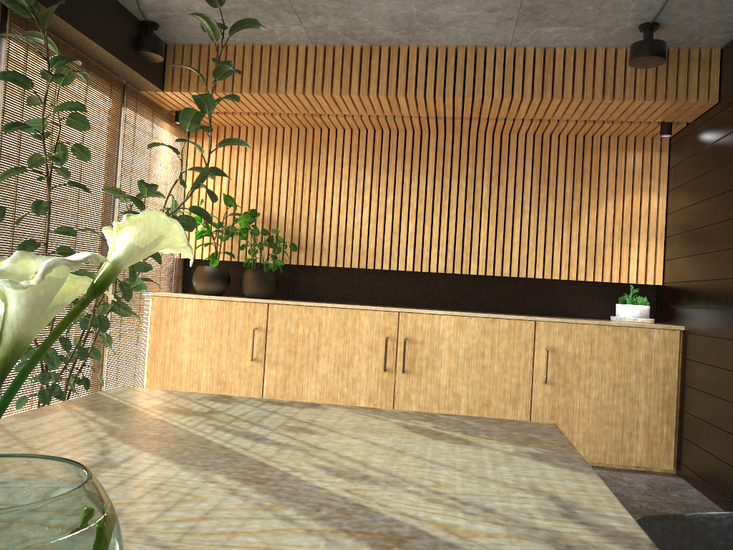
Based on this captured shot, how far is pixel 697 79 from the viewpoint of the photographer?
5.03 m

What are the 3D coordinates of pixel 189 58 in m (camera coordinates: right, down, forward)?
(-1.57, -1.91, 5.61)

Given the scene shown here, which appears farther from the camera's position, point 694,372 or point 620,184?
point 620,184

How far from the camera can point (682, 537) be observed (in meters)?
1.68

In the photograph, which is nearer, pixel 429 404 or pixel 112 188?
pixel 112 188

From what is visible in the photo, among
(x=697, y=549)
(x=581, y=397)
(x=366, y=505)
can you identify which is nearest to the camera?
(x=366, y=505)

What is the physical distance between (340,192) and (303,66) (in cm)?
150

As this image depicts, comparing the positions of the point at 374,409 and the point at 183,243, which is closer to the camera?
the point at 183,243

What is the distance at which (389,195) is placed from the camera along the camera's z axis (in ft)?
21.2

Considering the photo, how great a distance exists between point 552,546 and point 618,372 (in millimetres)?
4705

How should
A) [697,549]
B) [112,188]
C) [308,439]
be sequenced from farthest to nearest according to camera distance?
[112,188], [308,439], [697,549]

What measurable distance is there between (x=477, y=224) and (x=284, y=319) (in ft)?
6.98

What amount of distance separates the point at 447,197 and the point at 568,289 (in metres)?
1.54

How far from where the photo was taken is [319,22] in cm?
500

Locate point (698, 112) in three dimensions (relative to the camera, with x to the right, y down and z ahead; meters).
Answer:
(2.76, -1.35, 5.28)

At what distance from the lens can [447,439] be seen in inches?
82.2

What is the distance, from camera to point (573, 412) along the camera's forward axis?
5.58 meters

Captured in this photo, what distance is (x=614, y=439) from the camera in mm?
5525

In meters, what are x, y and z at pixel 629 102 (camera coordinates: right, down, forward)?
(2.13, -1.40, 5.15)

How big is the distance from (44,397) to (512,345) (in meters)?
3.74

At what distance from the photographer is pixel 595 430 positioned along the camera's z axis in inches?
218

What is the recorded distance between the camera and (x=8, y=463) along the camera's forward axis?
0.78 m

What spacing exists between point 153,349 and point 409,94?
3.38m
